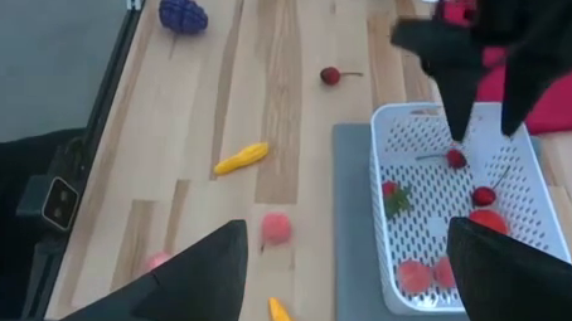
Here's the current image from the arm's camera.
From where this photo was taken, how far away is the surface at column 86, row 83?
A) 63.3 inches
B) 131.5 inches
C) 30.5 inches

A

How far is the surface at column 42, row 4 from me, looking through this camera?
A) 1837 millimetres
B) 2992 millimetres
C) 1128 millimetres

A

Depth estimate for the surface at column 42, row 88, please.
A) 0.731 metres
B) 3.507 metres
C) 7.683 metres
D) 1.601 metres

D

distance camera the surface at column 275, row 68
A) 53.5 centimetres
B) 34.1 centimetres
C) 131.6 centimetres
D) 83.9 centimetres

A

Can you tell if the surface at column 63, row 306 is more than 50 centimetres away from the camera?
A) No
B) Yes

A

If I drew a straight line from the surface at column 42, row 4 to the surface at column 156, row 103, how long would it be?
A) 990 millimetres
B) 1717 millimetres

B

